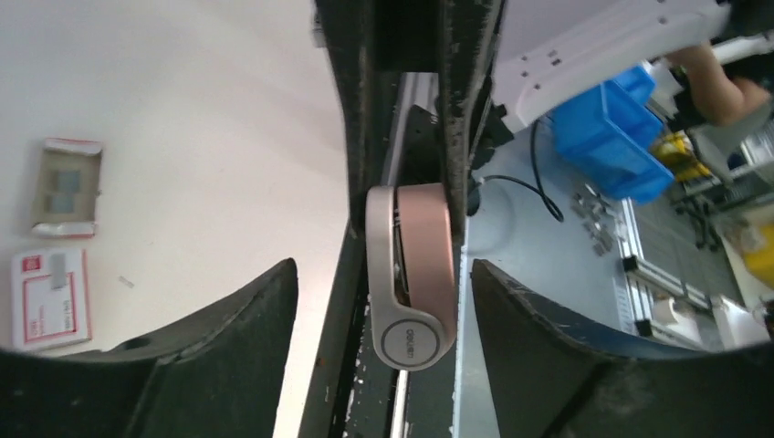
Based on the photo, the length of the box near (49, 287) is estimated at 7 centimetres.
